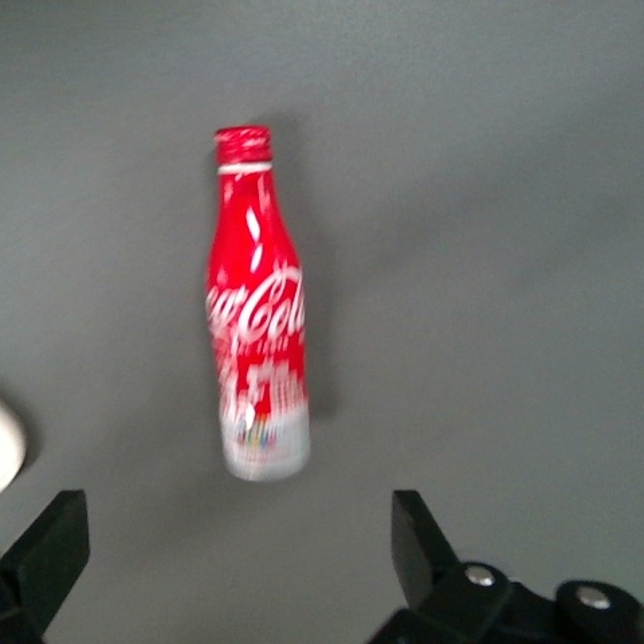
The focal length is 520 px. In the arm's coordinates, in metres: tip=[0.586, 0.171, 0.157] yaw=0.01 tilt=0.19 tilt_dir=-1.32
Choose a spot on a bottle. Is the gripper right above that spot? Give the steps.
Bottle: at (255, 305)
Spot straight below the gripper: (237, 356)
Gap right in the image ≈ 0.009 m
Gap up in the image ≈ 0.028 m
Image right, in the arm's axes = (cos(yaw), sin(yaw)) = (cos(0.01), sin(0.01)) = (1.000, 0.010)
Image up, in the arm's axes = (-sin(yaw), cos(yaw)) = (-0.010, 1.000)
Move = gap right * image right + gap up * image up = 0.009 * (1.000, 0.010) + 0.028 * (-0.010, 1.000) = (0.009, 0.028) m
Target = tip + move = (0.586, 0.171) + (0.009, 0.028) = (0.595, 0.199) m
Length of the move = sqrt(0.009^2 + 0.028^2) = 0.029 m
Lined up (within 0.02 m)? 0.029 >= 0.02, so no
